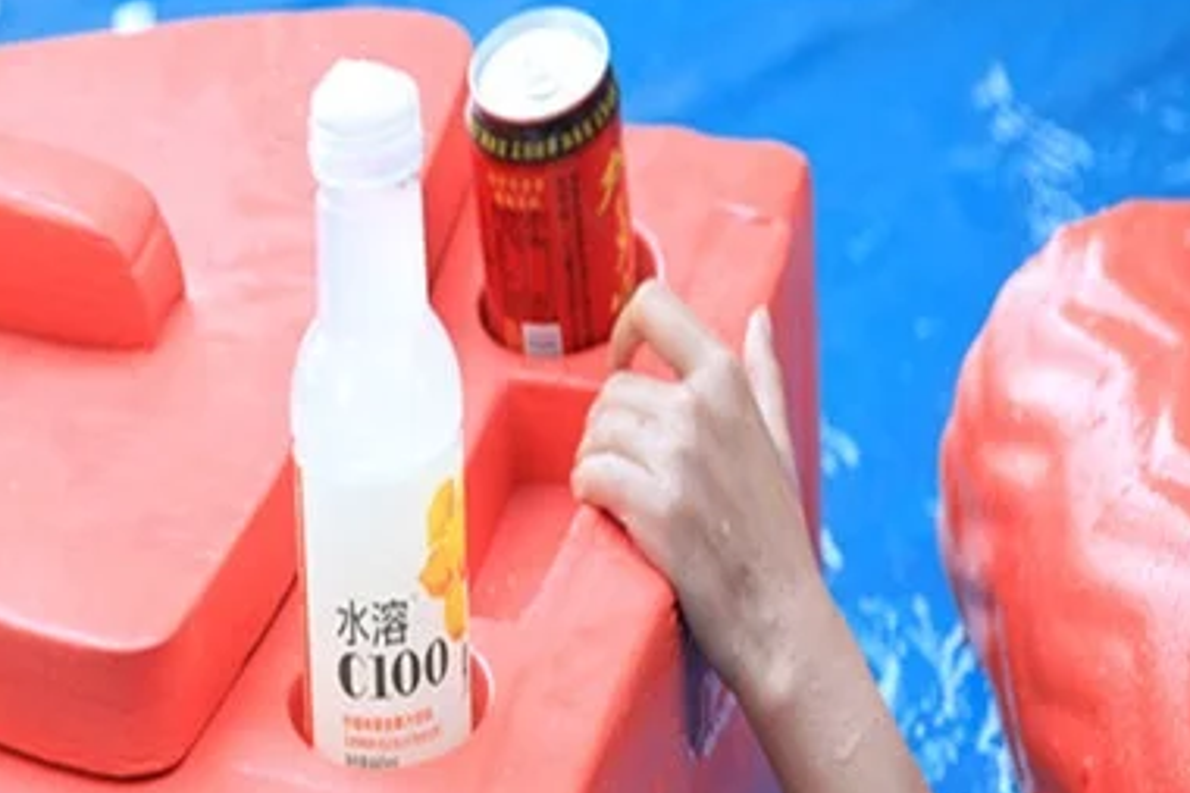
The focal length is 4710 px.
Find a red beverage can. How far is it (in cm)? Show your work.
Location: (552, 183)
Edge pixels: (540, 10), (558, 355)
Size in pixels = √((558 - 540)² + (355 - 10)²) = 345 px
Real size ≈ 11.9 cm
Depth = focal length × real size / size in pixels = 4710 × 11.9 / 345 = 162.5 cm
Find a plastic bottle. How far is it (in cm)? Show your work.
Location: (380, 443)
Edge pixels: (361, 61), (393, 763)
Size in pixels = √((393 - 361)² + (763 - 61)²) = 703 px
Real size ≈ 22.0 cm
Depth = focal length × real size / size in pixels = 4710 × 22.0 / 703 = 147.4 cm
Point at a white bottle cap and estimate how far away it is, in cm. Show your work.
Location: (364, 123)
Edge pixels: (364, 61), (367, 183)
Size in pixels = √((367 - 364)² + (183 - 61)²) = 122 px
Real size ≈ 3.7 cm
Depth = focal length × real size / size in pixels = 4710 × 3.7 / 122 = 142.8 cm
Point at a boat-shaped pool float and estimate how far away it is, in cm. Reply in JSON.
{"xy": [98, 775], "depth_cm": 154.4}
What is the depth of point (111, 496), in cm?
158.6
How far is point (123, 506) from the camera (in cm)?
158.1
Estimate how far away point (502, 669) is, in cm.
156.7
